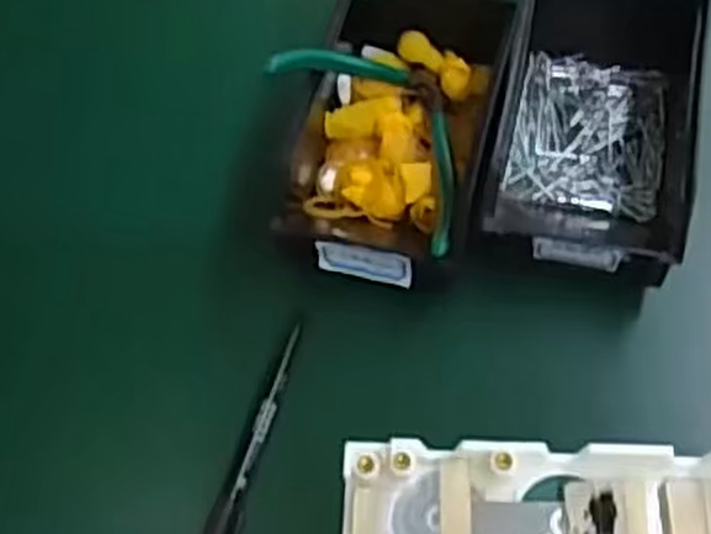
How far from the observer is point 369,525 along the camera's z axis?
0.331 m

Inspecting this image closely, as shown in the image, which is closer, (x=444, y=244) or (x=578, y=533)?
(x=578, y=533)

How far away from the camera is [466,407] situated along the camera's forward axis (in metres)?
0.543

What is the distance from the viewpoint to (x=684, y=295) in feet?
1.745

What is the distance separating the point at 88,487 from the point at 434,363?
22.8 centimetres

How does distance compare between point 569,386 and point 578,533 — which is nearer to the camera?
point 578,533

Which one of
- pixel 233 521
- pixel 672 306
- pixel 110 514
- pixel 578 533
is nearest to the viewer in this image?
pixel 578 533

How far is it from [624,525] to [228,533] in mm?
224

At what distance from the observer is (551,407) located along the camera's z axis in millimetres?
537

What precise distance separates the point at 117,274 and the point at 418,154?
213mm

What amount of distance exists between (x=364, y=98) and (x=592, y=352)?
198 millimetres

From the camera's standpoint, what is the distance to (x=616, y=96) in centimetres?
58.6

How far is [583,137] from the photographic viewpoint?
0.576m

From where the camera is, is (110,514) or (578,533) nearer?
(578,533)

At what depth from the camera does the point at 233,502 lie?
0.483 m

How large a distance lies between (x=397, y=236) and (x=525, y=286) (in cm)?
7.8

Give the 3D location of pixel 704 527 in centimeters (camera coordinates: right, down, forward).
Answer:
(11.6, 8.6, 32.2)

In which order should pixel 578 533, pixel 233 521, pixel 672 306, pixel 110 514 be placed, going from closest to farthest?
pixel 578 533, pixel 233 521, pixel 672 306, pixel 110 514

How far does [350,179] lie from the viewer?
0.544m

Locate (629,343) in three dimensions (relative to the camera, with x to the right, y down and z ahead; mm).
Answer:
(152, 42, 529)

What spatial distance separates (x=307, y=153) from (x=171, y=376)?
0.178 meters

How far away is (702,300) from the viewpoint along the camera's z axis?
535 mm

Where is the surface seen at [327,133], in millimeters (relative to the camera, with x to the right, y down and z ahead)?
(-17, -79, 558)
